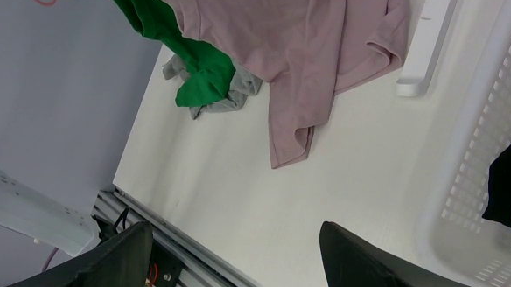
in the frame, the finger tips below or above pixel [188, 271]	above
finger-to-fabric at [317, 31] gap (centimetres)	44.4
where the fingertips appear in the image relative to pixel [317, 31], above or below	below
